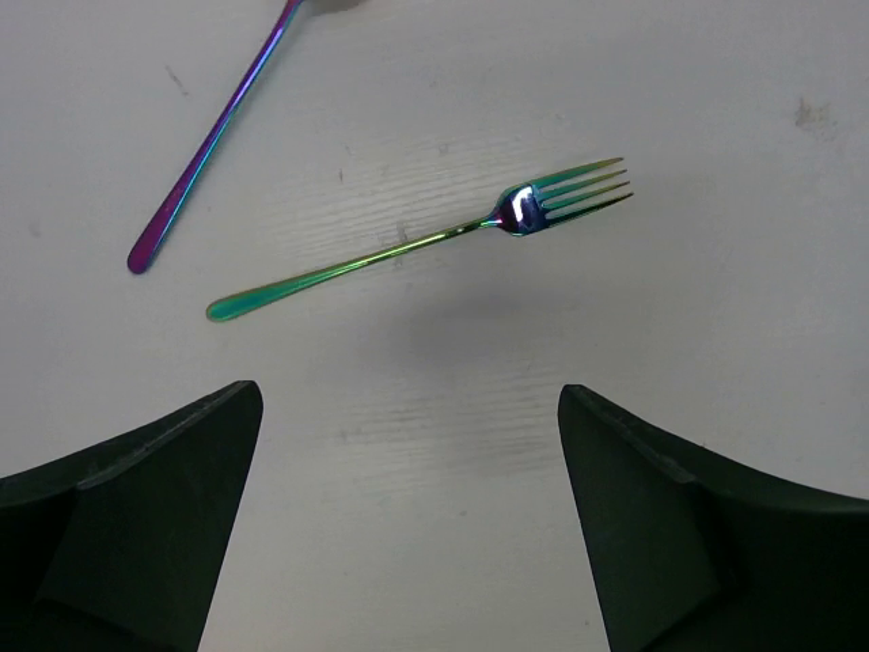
| range to the fork at column 418, row 243 from gripper tips (metres) | 0.124 |
